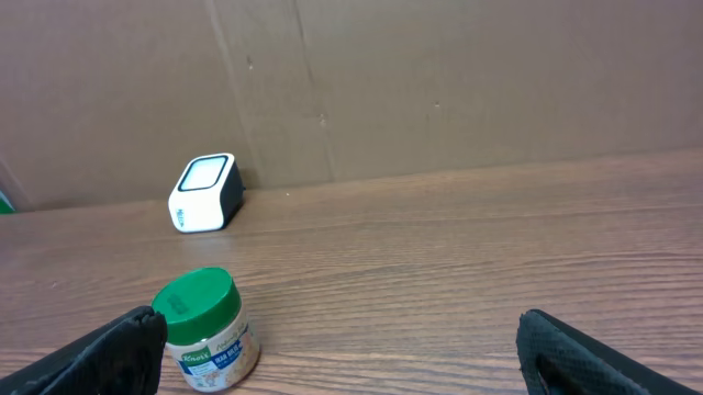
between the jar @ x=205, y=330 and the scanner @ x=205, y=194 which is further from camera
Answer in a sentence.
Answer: Between the jar @ x=205, y=330 and the scanner @ x=205, y=194, the more distant from the lens is the scanner.
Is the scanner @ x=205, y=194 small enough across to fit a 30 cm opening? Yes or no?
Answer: Yes
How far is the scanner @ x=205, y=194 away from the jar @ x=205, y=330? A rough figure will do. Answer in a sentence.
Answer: Measured in 3D, the distance from the scanner @ x=205, y=194 to the jar @ x=205, y=330 is 0.32 m.
